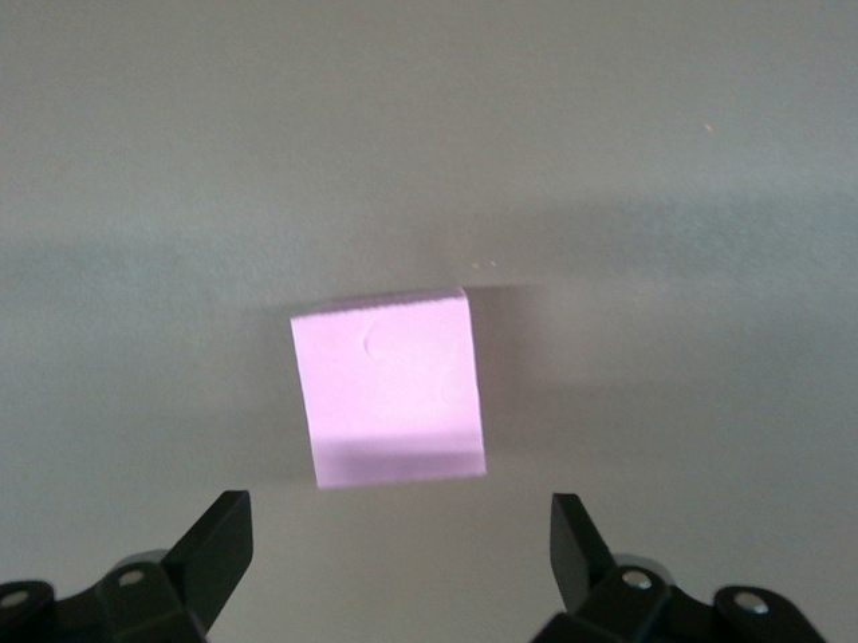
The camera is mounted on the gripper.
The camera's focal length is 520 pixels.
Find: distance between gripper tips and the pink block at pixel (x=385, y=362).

0.052 metres

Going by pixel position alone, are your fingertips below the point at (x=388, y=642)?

no

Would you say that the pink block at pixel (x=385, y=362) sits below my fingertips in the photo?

no

